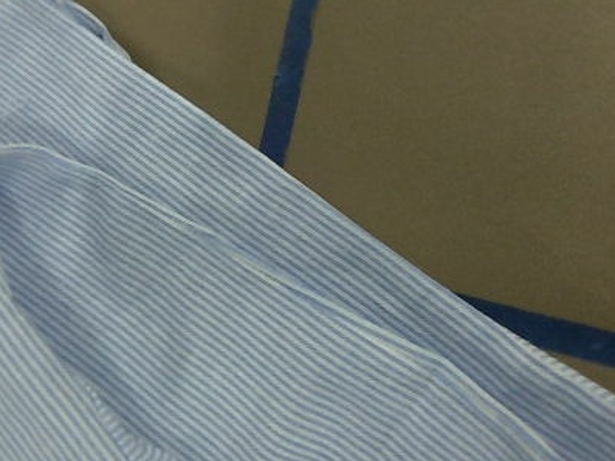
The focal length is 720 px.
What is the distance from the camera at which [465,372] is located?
20.0cm

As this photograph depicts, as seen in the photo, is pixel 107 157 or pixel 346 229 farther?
pixel 107 157

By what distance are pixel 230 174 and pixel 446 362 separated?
8.6 cm

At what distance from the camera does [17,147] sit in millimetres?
227

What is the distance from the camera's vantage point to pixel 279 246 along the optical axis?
21.7 cm

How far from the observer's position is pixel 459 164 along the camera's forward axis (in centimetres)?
21.9

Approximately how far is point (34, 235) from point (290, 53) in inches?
4.15

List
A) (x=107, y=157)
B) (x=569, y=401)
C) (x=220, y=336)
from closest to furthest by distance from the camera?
1. (x=569, y=401)
2. (x=220, y=336)
3. (x=107, y=157)

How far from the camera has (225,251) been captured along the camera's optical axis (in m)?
0.22

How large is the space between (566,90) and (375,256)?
76 mm

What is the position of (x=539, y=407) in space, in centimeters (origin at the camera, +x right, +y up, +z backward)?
(6.2, -4.7, -19.6)

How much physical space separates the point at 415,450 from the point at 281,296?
56 mm

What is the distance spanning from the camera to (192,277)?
0.726 ft

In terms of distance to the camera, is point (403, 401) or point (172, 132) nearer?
point (403, 401)

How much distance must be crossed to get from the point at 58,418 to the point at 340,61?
0.14 meters

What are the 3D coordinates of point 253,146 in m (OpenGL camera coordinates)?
(-0.018, 0.028, -0.234)

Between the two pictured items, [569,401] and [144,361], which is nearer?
[569,401]

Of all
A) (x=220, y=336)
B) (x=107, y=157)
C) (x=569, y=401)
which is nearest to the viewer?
(x=569, y=401)

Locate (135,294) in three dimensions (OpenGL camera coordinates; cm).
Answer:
(-5.5, -2.0, -22.8)

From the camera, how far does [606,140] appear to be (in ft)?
0.69

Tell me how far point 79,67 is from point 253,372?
0.386 feet

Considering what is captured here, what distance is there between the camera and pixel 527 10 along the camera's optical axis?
0.22m

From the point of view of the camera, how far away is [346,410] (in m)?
0.20
